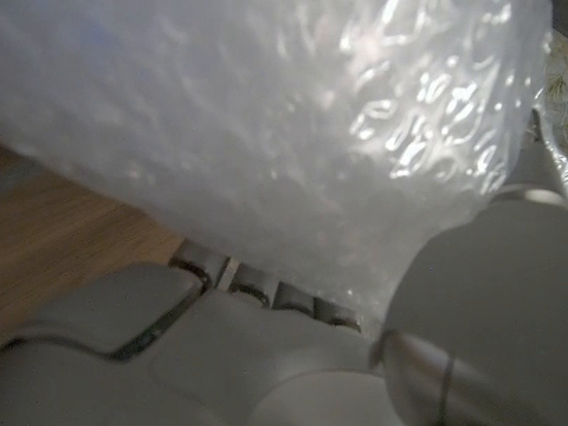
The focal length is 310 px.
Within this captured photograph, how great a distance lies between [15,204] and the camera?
12.26 inches

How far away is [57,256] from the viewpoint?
14.68 inches

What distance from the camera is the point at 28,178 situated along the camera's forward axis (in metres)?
0.30

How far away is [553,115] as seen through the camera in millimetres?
653

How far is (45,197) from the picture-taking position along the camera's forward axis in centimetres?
32.3

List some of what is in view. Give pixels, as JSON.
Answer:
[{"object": "roll", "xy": [260, 101]}]

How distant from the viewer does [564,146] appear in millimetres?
593
